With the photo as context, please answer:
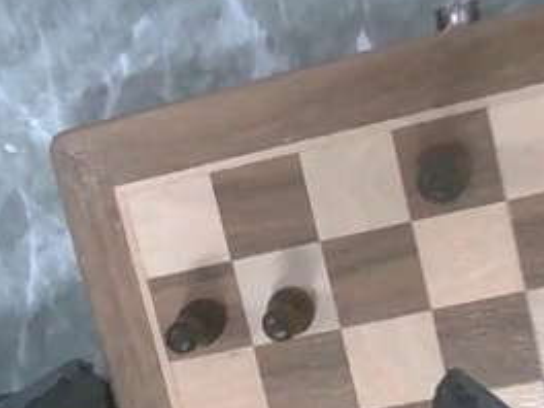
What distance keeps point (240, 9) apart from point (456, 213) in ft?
0.342

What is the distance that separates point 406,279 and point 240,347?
0.202 ft

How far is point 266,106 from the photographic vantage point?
0.293 meters

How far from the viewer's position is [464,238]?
0.931ft

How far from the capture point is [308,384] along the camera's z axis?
0.299 metres

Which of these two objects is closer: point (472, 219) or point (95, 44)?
point (472, 219)

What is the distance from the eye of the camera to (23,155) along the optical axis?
1.109 ft

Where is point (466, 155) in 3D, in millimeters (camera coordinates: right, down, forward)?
(62, -15, 281)

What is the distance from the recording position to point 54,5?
329mm

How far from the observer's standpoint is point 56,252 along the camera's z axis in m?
0.340

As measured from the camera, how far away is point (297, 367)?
299 millimetres

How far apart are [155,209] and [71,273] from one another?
5.7 cm

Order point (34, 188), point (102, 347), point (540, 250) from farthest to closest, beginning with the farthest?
point (34, 188) > point (102, 347) > point (540, 250)

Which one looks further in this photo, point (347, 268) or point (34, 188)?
point (34, 188)

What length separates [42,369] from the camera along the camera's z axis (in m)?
0.346

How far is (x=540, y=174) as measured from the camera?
0.909ft

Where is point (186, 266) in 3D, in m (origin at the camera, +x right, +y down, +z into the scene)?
(-0.029, 0.022, 0.303)

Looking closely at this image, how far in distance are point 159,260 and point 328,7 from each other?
104mm

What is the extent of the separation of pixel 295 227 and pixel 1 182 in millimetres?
121

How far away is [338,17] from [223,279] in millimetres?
98

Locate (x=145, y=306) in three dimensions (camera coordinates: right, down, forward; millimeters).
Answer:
(-44, 36, 308)

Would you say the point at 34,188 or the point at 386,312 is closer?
the point at 386,312

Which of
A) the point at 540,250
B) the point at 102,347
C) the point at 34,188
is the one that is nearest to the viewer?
the point at 540,250
